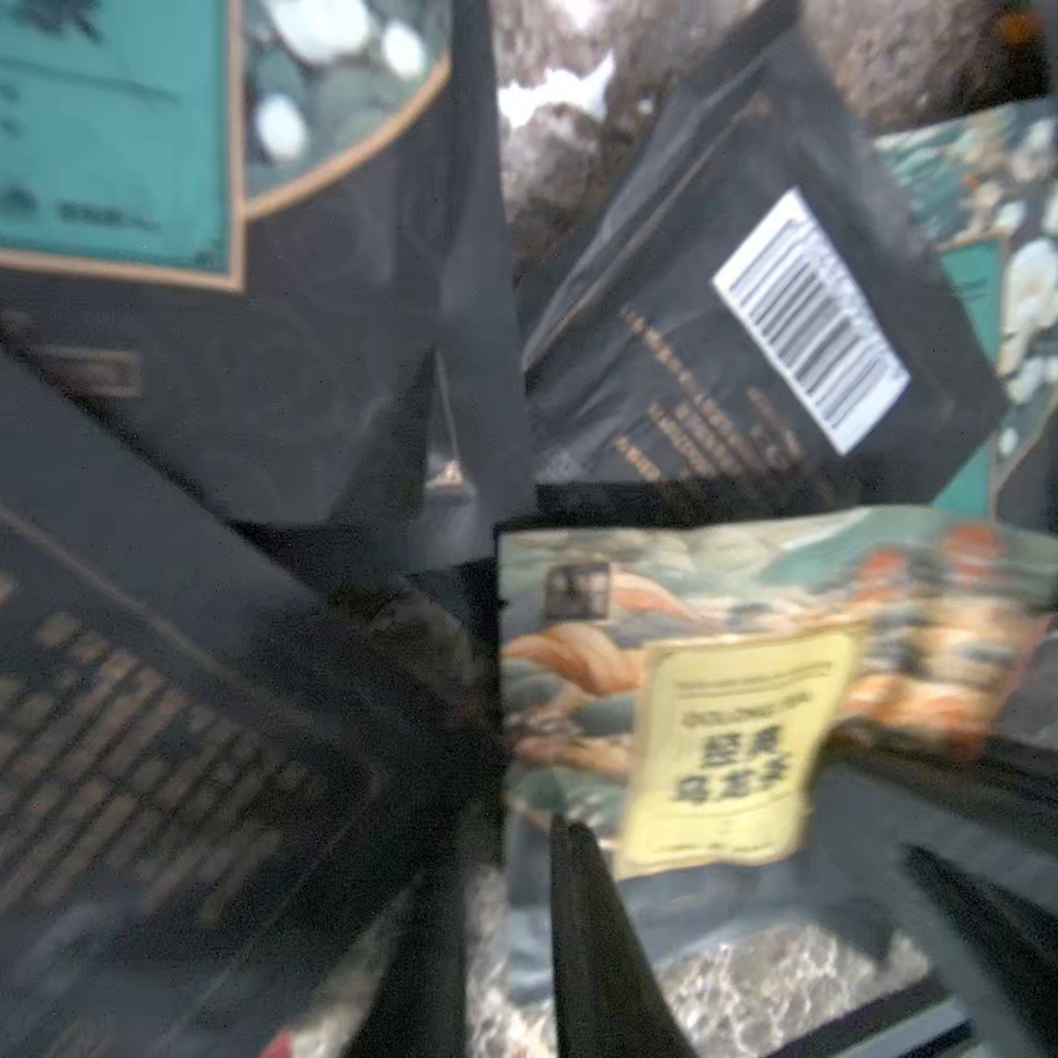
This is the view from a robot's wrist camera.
Can I get the width of the black barcode sachet at 788,288?
1.8 cm
distance from camera to the black barcode sachet at 788,288?
8.6 cm
